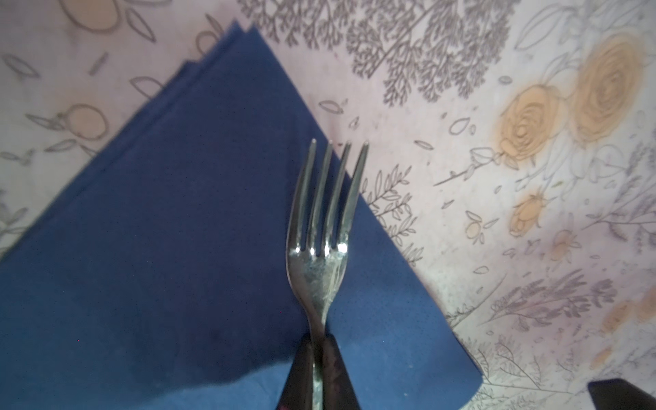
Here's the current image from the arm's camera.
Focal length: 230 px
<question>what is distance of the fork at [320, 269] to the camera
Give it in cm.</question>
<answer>8.1 cm</answer>
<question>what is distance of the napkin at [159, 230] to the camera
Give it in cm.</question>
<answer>6.6 cm</answer>
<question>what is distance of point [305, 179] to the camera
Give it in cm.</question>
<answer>7.2 cm</answer>
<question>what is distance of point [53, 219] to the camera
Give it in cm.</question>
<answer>5.9 cm</answer>
